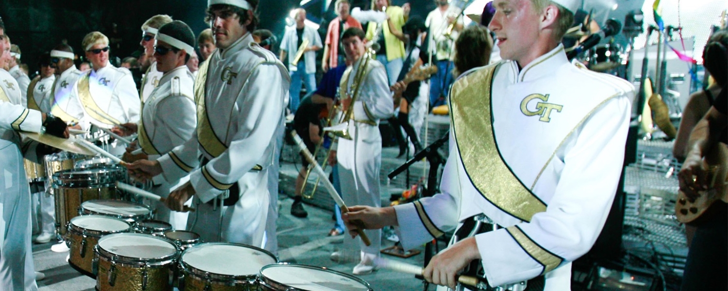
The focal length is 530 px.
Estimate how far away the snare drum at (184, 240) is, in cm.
245.5
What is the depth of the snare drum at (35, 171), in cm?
461.7
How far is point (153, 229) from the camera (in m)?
2.634
